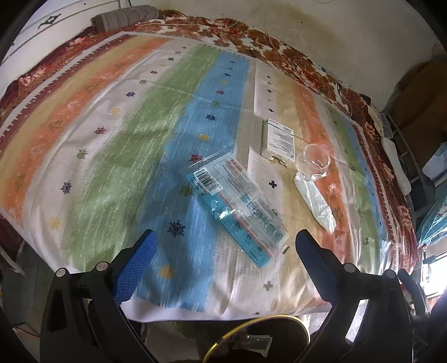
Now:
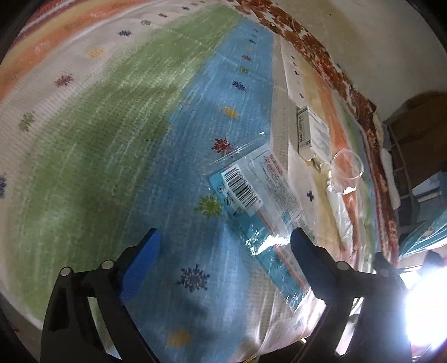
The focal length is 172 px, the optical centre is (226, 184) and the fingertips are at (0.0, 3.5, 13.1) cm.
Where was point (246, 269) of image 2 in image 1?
[213, 229]
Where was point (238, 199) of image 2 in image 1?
[204, 186]
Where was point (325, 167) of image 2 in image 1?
[288, 161]
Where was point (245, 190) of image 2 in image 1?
[209, 181]
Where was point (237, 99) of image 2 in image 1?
[208, 127]
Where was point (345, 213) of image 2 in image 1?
[319, 197]
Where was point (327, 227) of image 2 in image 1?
[295, 208]
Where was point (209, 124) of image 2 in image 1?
[188, 147]
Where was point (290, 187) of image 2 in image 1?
[249, 179]
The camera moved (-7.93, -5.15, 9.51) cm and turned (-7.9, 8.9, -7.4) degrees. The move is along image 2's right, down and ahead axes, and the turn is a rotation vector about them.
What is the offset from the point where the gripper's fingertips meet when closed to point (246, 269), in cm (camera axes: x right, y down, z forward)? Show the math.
Match in image 1: (213, 229)
Lens distortion: too large to triangulate
Estimated depth ≈ 13.7 cm
Right of the camera ≈ 1.8 cm
Down from the camera ≈ 7.5 cm
From the fingertips = (right, down, depth) − fingertips = (1.8, 7.5, 13.7) − (0.0, 3.5, 13.1) = (1.8, 4.0, 0.6) cm
Would closing now pinch that exact spot? no
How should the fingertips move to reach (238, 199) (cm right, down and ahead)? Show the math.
Match in image 1: (204, 186)
Lens distortion: small
Corrected for the turn = (204, 186) rotated by (7.9, -8.9, 7.4) degrees = (177, 157)
Parallax in x = 177 − 238 = -61 px
Pixels from centre = 177 − 226 = -49 px
Depth = (focal length × move right − pixels from centre × move ahead) / parallax = (172 × (-7.93) − (-49) × 9.51) / (-61) = (-1363.96 − (-465.99)) / (-61) = -897.97 / (-61) = 14.7 cm
Right of the camera = (x − centre x) × depth / focal length = (238 − 226) × 14.7 / 172 = 1.0 cm
Down from the camera = (y − centre y) × depth / focal length = (199 − 184) × 14.7 / 172 = 1.3 cm
From the fingertips = (right, down, depth) − fingertips = (1.0, 1.3, 14.7) − (0.0, 3.5, 13.1) = (1.0, -2.2, 1.6) cm
Would closing now pinch that exact spot? no
